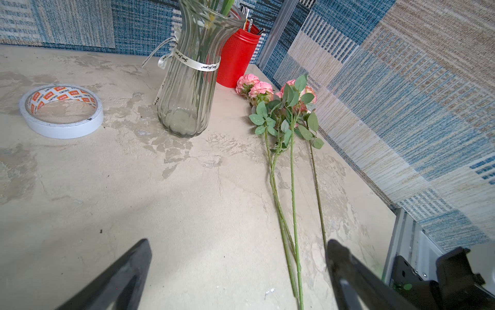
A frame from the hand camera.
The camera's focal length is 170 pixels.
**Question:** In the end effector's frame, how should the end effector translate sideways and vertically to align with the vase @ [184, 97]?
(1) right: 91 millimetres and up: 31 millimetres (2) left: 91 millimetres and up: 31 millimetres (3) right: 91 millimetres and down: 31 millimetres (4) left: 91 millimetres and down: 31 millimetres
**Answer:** (2)

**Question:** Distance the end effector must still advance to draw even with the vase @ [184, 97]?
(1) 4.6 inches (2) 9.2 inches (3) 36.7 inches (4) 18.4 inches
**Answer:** (2)

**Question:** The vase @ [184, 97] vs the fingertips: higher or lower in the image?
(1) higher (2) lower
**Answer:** (1)

